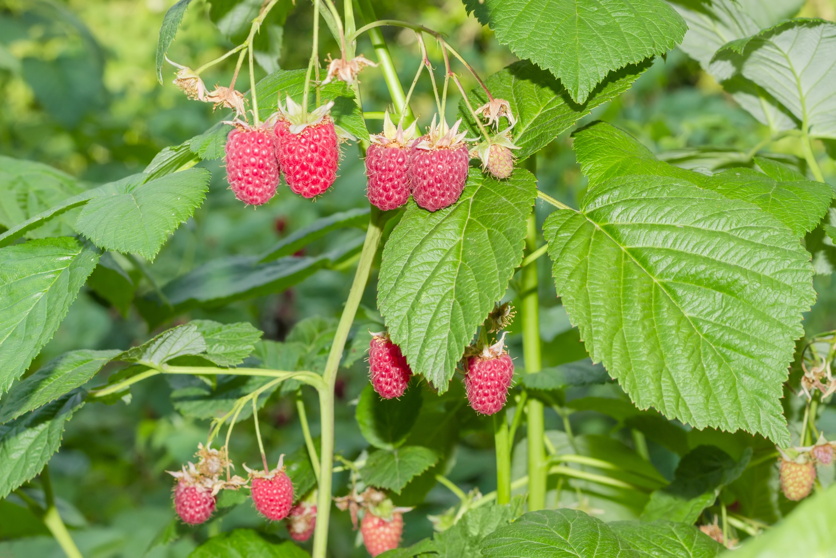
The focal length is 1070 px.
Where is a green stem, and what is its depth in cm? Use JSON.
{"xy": [532, 367], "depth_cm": 38.1}
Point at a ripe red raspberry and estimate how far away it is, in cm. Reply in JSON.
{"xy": [439, 167], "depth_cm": 29.3}
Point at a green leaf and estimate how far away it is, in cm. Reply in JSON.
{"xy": [679, 304], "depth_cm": 29.8}
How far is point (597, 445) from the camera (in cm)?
43.6
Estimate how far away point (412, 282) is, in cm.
29.5
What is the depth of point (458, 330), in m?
0.286
